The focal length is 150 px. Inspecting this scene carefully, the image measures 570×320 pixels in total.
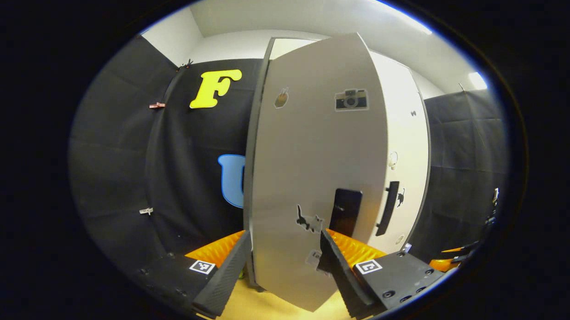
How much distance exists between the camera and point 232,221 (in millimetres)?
690

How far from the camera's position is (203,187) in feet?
2.221

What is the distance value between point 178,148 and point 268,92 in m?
0.662

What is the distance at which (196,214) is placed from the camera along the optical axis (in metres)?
0.665

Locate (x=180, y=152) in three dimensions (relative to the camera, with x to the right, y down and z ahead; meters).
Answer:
(-0.579, -0.048, 0.664)

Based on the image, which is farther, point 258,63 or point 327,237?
point 258,63

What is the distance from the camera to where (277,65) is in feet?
0.998

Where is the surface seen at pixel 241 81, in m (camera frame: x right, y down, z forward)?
(-0.264, -0.538, 0.740)

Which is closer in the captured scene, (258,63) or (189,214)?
(189,214)

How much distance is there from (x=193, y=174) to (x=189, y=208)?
0.750 ft

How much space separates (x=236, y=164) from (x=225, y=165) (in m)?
0.059

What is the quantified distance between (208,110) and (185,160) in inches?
13.41

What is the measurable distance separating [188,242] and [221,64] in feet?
4.477

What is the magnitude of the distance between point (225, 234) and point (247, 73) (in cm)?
110.1

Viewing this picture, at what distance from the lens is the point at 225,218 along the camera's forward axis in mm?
687

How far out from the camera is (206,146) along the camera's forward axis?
69.3 cm

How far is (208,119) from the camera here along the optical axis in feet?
2.303

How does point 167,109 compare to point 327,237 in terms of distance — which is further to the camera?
point 167,109

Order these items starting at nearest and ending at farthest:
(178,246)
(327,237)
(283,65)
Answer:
(327,237) < (283,65) < (178,246)

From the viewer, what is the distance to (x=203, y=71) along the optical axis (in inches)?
27.93

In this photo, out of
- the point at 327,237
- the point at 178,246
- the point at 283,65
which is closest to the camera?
the point at 327,237

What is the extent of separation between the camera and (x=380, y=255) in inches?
2.73

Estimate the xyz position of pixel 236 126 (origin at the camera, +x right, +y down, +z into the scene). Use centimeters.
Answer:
(-25.0, -19.8, 71.8)
